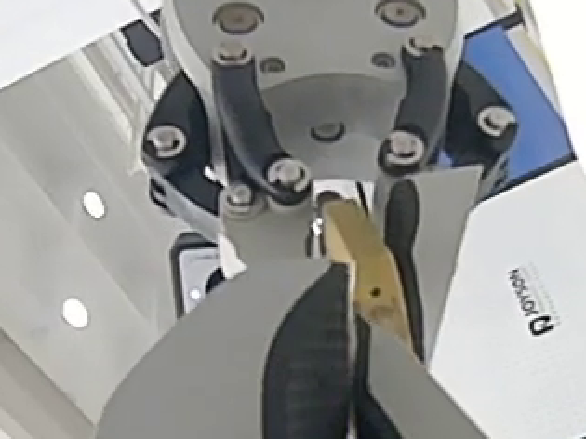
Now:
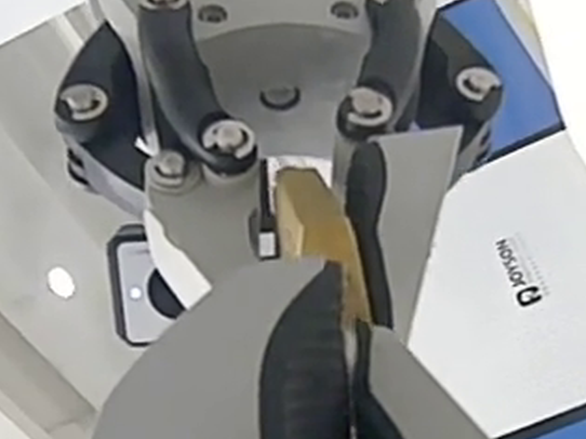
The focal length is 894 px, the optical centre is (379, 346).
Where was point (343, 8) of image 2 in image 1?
[382, 58]
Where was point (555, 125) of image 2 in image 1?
[566, 156]
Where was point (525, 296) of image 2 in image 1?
[537, 325]
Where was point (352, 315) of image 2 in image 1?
moved
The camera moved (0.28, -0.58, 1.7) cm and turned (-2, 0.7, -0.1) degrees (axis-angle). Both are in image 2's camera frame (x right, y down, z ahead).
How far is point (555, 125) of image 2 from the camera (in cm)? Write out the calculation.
Match in image 1: (566, 156)
Lens distortion: small
Without the rotation = (566, 156) rotated by (2, -0.7, 0.1) degrees = (556, 124)
Parallax in x = 556 - 555 = 1 px, too small to triangulate
Depth by eye ~ 385.0 cm
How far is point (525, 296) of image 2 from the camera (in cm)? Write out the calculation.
Match in image 1: (537, 325)
Lens distortion: small
Without the rotation = (537, 325) rotated by (2, -0.7, 0.1) degrees = (526, 294)
Parallax in y = 294 - 296 = -2 px, too small to triangulate
Depth by eye ~ 328.5 cm
